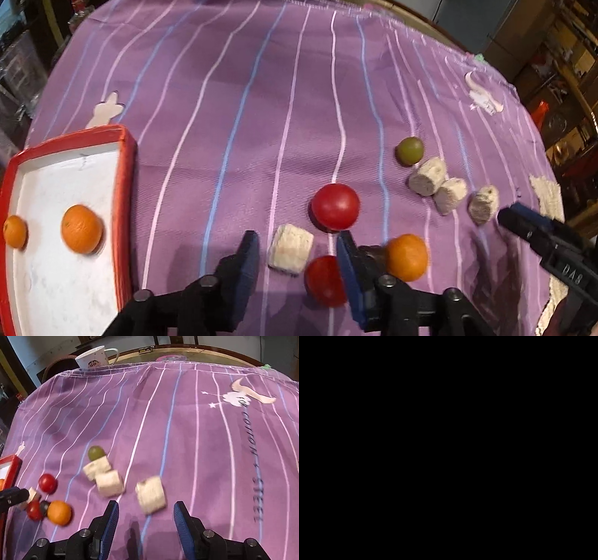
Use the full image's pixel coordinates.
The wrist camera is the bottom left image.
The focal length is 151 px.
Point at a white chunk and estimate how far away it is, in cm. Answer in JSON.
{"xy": [151, 497], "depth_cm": 14.5}
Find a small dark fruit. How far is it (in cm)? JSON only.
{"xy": [44, 506], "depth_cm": 17.6}
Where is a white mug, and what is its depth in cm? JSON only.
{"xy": [93, 360], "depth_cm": 34.7}
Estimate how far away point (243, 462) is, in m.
0.159
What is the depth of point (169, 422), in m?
0.227
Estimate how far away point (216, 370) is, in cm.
30.4
